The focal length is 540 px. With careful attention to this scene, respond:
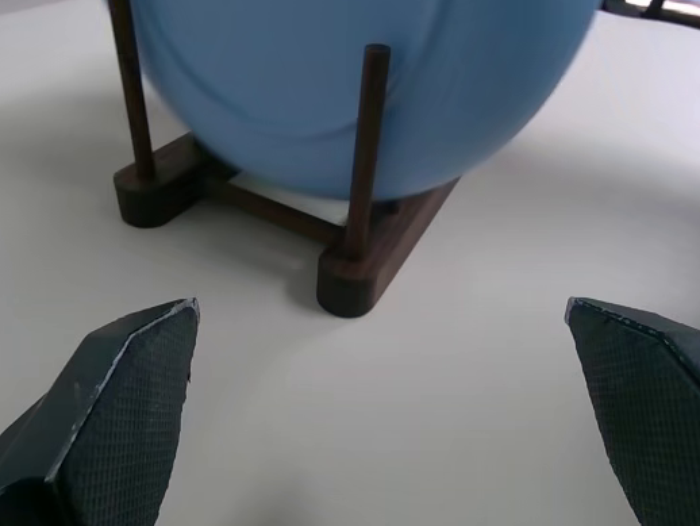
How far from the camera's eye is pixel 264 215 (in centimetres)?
23.9

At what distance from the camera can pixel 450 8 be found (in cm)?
14.8

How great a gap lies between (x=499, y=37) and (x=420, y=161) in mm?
50

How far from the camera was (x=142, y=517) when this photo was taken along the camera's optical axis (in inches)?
2.80

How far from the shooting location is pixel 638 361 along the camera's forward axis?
8.0 cm

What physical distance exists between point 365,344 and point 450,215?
9.7 centimetres

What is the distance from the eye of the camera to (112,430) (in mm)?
65

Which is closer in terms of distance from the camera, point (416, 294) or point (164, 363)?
point (164, 363)

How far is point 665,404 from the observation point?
0.239ft

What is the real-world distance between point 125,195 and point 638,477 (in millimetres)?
218

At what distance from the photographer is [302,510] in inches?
5.40

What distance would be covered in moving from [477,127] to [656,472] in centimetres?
12.5

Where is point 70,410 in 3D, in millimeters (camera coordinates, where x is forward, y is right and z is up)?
(60, -33, -17)

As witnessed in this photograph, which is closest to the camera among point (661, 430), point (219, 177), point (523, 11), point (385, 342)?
point (661, 430)

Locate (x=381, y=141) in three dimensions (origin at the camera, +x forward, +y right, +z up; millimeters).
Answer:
(184, 11, 42)

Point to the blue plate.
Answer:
[356, 53]

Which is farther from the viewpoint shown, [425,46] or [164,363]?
[425,46]

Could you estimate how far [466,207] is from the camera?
27.3 centimetres
